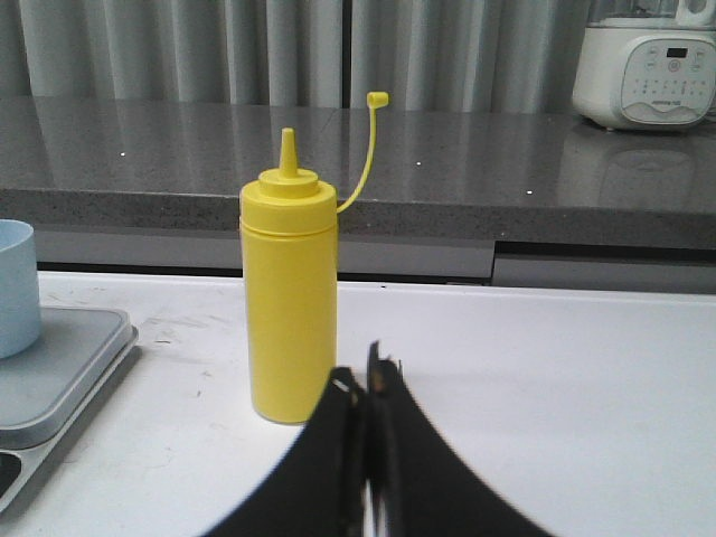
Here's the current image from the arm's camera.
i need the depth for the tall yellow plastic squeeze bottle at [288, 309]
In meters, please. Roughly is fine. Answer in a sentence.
The tall yellow plastic squeeze bottle at [288, 309] appears at a camera distance of 0.35 meters.
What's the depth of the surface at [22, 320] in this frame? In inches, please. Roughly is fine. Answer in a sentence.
From the lens, the surface at [22, 320] is about 15 inches away.
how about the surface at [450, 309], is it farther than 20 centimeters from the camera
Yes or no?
yes
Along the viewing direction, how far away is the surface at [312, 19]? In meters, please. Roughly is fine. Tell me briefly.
The surface at [312, 19] sits 1.10 meters from the camera.
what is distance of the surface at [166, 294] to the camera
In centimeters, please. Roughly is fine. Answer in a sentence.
The camera sees the surface at [166, 294] at a depth of 57 centimeters.
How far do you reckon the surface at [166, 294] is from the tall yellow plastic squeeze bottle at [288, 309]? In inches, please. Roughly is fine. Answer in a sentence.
The distance of the surface at [166, 294] from the tall yellow plastic squeeze bottle at [288, 309] is about 10 inches.
